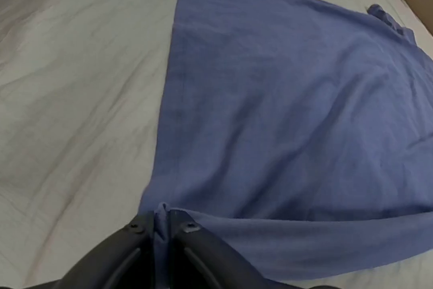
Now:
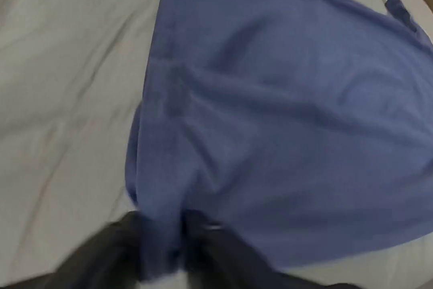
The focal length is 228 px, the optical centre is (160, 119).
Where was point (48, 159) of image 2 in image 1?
[56, 201]
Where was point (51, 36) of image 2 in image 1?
[63, 73]
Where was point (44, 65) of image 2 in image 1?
[55, 103]
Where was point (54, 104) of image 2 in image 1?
[64, 145]
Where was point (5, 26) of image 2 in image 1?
[17, 56]
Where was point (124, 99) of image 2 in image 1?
[134, 146]
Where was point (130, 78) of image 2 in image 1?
[140, 124]
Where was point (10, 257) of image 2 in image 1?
out of view
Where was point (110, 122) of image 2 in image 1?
[119, 169]
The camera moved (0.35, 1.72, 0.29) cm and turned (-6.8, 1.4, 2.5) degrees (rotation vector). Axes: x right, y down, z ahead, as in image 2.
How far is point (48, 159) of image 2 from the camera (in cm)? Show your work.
Same point in image 1: (56, 201)
Lens distortion: too large to triangulate
Depth by eye ~ 16.1 cm
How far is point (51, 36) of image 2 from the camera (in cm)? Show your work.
Same point in image 1: (63, 73)
Lens distortion: too large to triangulate
Depth by eye ~ 22.1 cm
